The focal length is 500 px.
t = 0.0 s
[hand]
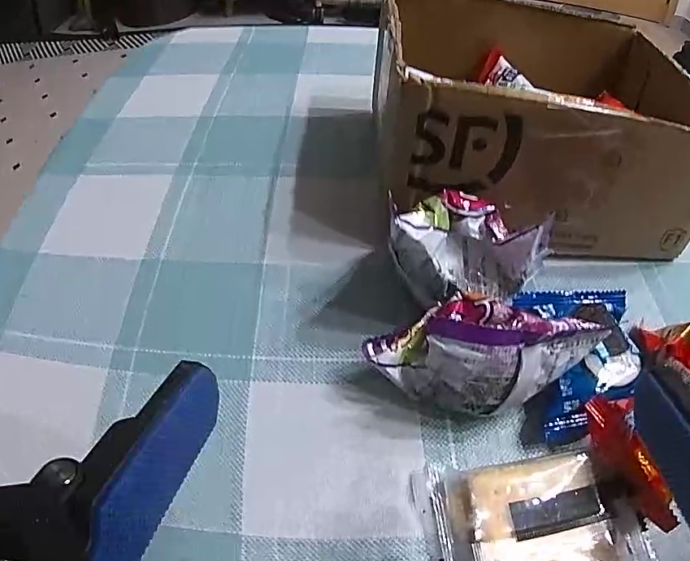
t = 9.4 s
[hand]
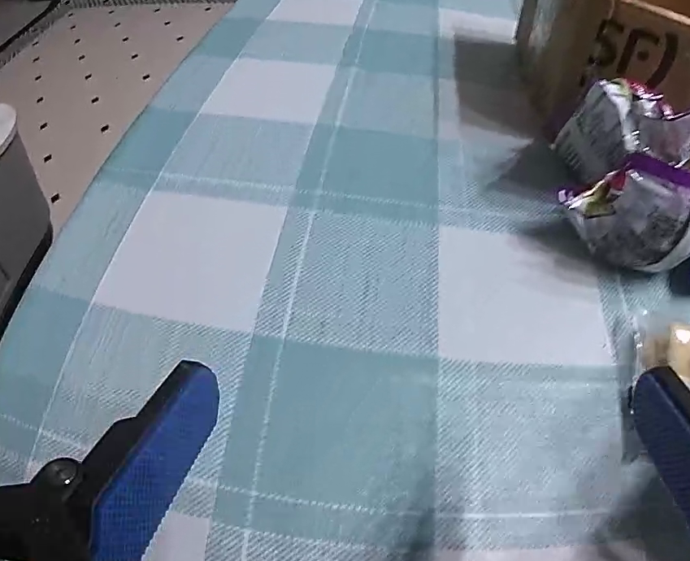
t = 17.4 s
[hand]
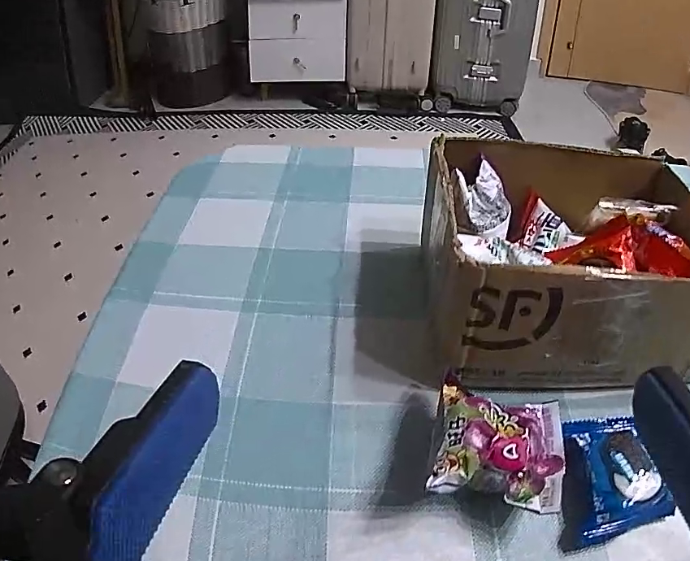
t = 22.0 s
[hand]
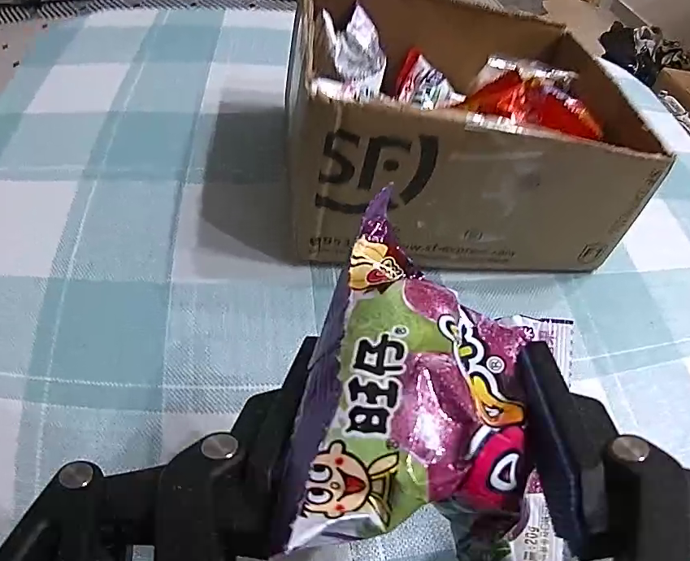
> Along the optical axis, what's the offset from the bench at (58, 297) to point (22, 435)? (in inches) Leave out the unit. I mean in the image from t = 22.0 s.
-2.3
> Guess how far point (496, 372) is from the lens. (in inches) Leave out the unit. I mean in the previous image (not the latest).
14.3
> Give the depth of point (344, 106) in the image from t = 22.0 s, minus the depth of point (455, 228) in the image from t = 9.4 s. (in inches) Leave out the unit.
-2.3
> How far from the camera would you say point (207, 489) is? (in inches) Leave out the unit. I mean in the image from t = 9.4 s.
7.6
